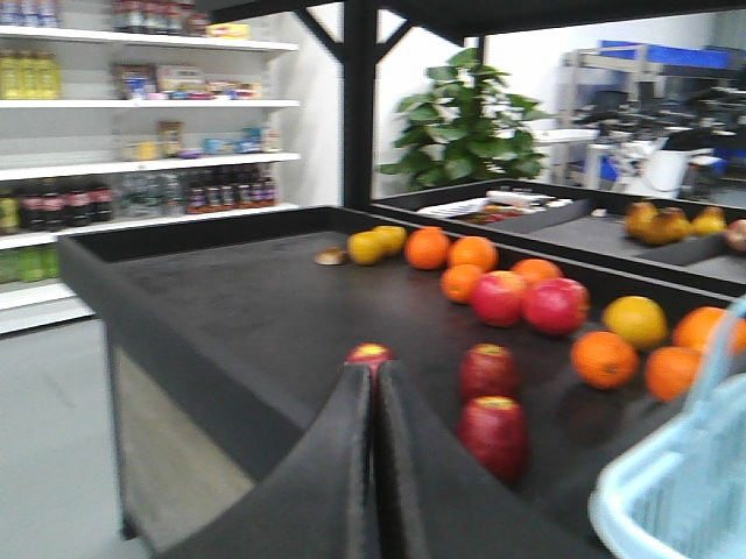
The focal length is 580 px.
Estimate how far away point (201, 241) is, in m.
1.410
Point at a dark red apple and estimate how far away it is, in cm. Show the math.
Pixel: (487, 373)
Edges: (459, 373), (516, 370)
Apparent size = √((516 − 459)² + (373 − 370)²) = 57 px
Physical size ≈ 6.4 cm
Distance from the camera = focal length × physical size / apparent size = 580 × 6.4 / 57 = 65.1 cm
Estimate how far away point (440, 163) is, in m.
3.006
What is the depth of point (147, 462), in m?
1.170
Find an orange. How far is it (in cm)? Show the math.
Pixel: (604, 360)
Edges: (584, 379), (623, 340)
Apparent size = √((623 − 584)² + (379 − 340)²) = 55 px
Physical size ≈ 7.1 cm
Distance from the camera = focal length × physical size / apparent size = 580 × 7.1 / 55 = 74.9 cm
